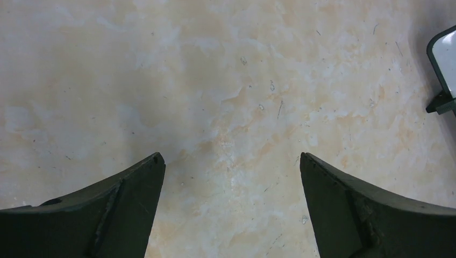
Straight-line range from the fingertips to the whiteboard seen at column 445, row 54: 36.0 centimeters.
